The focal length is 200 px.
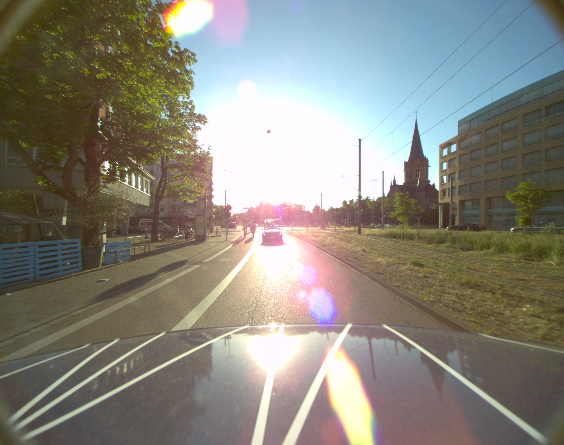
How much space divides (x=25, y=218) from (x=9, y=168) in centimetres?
1263

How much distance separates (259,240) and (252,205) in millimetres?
44635

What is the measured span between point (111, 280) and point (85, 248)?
1727 mm

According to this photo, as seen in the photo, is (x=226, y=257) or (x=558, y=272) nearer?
(x=558, y=272)

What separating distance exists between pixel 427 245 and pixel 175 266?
14.0m

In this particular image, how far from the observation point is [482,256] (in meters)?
8.27

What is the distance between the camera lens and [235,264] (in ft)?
27.1

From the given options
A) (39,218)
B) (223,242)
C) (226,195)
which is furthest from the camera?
(226,195)

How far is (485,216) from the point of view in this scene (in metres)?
40.9

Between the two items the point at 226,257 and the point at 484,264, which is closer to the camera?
the point at 484,264

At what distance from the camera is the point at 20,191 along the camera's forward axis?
14656 mm

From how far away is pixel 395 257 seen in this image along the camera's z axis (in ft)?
27.9

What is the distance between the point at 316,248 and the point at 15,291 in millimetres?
10921

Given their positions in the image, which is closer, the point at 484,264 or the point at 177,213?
the point at 484,264

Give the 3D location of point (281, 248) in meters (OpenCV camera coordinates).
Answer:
(-0.12, 1.53, 12.72)

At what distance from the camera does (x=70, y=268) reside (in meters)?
6.21

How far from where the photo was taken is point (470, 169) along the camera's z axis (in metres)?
43.8

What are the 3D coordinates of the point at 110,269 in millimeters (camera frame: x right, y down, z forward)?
(-6236, 1611, 7160)

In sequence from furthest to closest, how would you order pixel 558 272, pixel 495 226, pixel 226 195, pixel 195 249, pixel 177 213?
pixel 226 195 > pixel 177 213 > pixel 495 226 > pixel 195 249 > pixel 558 272

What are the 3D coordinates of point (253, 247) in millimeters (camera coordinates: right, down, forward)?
(-2085, 1587, 14031)

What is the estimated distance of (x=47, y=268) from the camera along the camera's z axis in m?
5.58

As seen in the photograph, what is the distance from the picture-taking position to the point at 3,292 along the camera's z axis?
456 cm

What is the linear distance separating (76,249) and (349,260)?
939 cm
